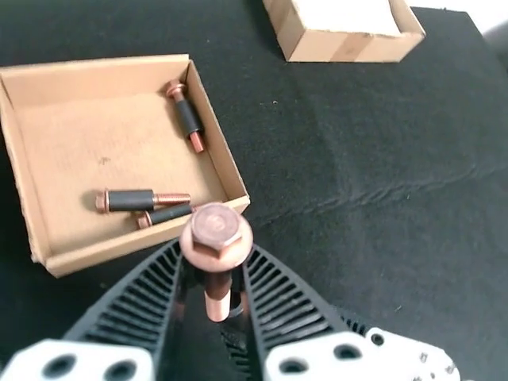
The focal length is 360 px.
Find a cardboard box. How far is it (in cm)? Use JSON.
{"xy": [80, 135], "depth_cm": 32.0}
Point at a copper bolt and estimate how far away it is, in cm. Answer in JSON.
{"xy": [216, 232], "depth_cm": 10.2}
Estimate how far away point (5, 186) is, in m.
0.283
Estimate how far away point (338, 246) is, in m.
0.334
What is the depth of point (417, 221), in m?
0.376
